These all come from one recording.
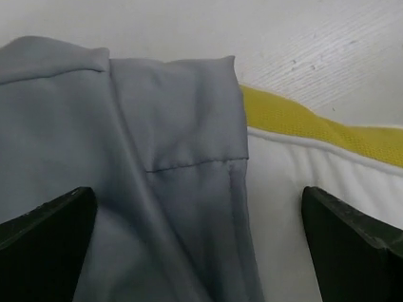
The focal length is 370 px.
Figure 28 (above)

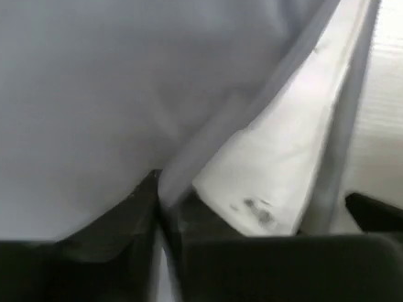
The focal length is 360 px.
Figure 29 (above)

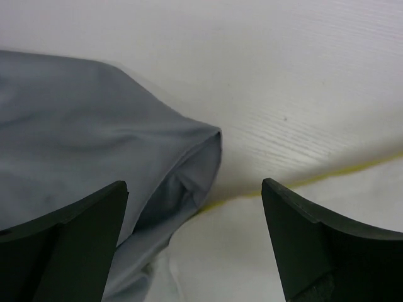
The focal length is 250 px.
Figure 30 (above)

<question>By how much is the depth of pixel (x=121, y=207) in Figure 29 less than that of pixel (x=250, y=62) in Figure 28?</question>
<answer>0.255 meters</answer>
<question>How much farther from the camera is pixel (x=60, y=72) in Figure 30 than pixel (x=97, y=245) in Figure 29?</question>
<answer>0.258 meters</answer>
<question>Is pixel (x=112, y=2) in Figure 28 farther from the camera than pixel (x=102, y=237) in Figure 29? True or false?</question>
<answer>true</answer>
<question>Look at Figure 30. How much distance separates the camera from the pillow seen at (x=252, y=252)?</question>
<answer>roughly 0.283 meters</answer>
